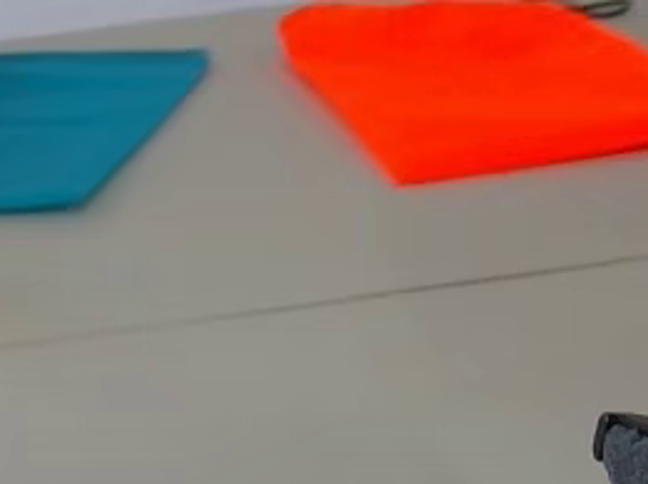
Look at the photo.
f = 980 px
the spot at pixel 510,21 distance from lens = 20.3 inches
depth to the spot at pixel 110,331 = 10.7 inches
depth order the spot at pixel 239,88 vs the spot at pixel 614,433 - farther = the spot at pixel 239,88
